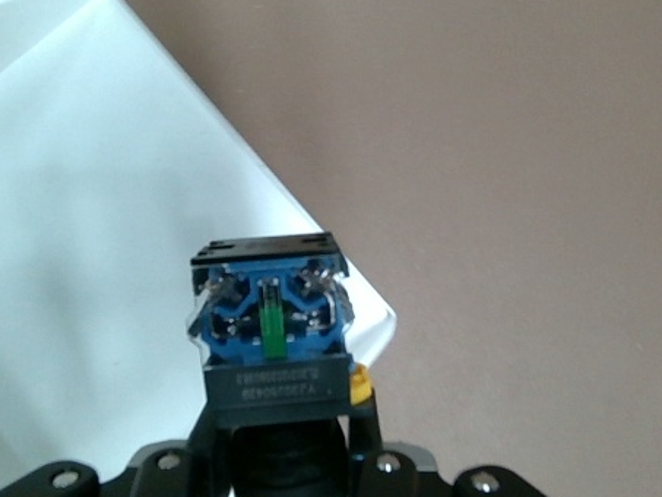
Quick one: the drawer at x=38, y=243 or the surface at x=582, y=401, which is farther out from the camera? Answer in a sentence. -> Out of the surface at x=582, y=401 and the drawer at x=38, y=243, the one further from the camera is the surface at x=582, y=401.
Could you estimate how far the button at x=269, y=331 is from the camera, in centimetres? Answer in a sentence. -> The camera's distance to the button at x=269, y=331 comes out to 12.0 cm.
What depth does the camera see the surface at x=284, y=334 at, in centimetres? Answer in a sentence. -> The camera is separated from the surface at x=284, y=334 by 12.0 cm.
